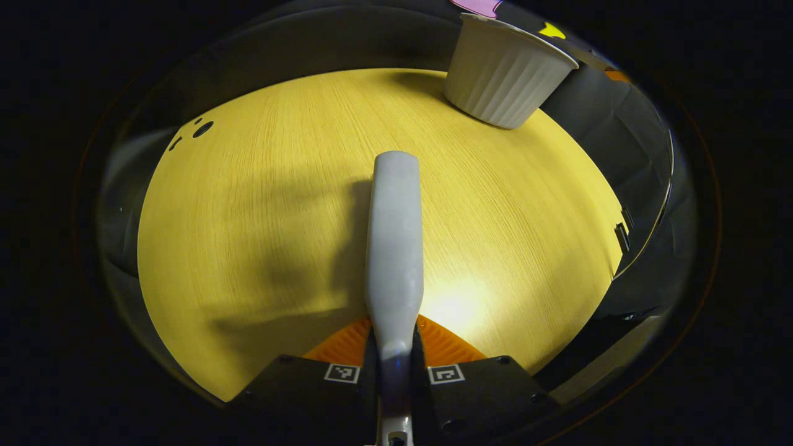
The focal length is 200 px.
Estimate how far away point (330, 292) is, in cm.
14.7
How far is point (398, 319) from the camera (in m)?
0.100
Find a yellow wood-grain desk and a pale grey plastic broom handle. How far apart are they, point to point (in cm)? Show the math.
Yellow wood-grain desk: pixel (260, 204), depth ≈ 16.3 cm
Pale grey plastic broom handle: pixel (394, 248), depth ≈ 11.3 cm
Offset in the image plane ≈ 13.9 cm
Depth offset = 16.3 − 11.3 = 5.0 cm
Straight-line distance = √(offset in the image plane² + depth offset²) = √(13.9² + 5.0²) = 14.8 cm
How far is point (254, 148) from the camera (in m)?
0.186
